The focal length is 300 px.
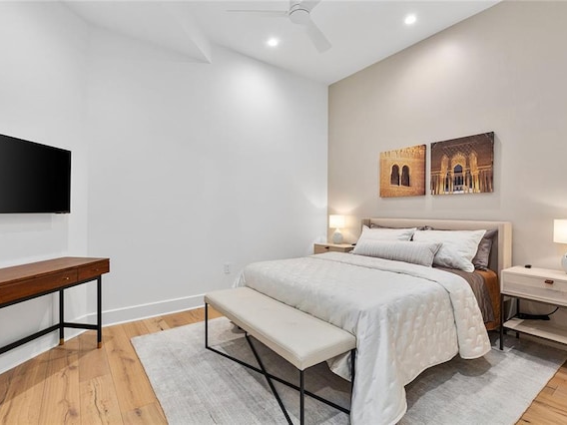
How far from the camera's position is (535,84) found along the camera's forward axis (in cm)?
282

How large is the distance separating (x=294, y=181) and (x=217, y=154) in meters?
1.31

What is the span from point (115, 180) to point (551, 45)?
424 cm

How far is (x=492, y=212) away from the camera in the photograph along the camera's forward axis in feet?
10.2

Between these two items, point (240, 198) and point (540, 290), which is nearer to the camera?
point (540, 290)

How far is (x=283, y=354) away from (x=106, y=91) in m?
2.97

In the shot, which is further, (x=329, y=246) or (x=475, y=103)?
(x=329, y=246)

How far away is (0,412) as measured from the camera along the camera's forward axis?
1701mm

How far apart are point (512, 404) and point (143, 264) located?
10.6 feet

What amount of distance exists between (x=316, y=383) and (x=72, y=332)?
2.26 meters

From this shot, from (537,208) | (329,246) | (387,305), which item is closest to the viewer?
(387,305)

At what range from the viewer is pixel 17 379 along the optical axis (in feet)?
6.68

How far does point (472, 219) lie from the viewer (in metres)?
3.25

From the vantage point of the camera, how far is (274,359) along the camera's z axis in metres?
2.35

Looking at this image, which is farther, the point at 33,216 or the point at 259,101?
the point at 259,101

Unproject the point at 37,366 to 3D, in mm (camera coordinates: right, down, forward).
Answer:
(-1835, 1148, 2208)

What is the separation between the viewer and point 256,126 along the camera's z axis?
409 centimetres

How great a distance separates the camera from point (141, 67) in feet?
10.4

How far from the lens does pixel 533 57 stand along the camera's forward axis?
9.28 ft

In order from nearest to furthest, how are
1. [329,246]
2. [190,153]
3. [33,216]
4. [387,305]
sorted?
[387,305]
[33,216]
[190,153]
[329,246]

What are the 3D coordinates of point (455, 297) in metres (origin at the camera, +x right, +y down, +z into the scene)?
(1.19, 0.59, 2.13)

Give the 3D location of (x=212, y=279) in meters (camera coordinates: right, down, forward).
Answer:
(-0.89, 0.83, 3.71)

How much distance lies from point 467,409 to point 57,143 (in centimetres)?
360
